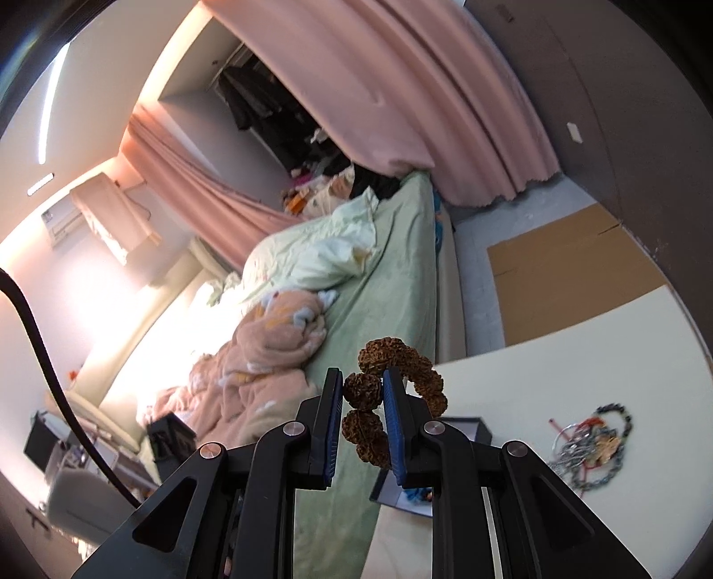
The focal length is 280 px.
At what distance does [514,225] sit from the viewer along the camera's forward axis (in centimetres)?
119.4

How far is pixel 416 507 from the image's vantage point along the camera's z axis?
24.7 cm

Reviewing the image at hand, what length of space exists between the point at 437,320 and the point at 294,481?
0.697 meters

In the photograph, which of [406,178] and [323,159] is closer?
[406,178]

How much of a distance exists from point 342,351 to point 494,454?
1.743ft

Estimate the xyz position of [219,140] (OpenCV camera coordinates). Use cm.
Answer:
(-114.8, -135.4, 172.8)

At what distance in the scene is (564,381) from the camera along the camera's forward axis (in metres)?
0.245

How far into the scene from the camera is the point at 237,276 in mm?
2112

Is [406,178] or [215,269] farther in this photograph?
[215,269]

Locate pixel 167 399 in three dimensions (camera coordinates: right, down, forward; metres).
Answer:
(-1.002, 0.480, 1.109)

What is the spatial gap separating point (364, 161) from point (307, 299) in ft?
2.931

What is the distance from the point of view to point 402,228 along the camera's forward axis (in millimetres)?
877

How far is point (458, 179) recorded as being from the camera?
1336 millimetres

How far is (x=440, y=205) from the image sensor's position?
127.5 cm

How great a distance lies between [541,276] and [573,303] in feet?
0.658

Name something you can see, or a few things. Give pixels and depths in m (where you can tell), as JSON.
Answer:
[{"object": "brown bead bracelet", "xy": [403, 377]}, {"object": "white table", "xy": [579, 348], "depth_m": 0.254}]

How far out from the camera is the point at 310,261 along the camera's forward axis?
816 mm

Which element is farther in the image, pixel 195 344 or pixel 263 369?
pixel 195 344
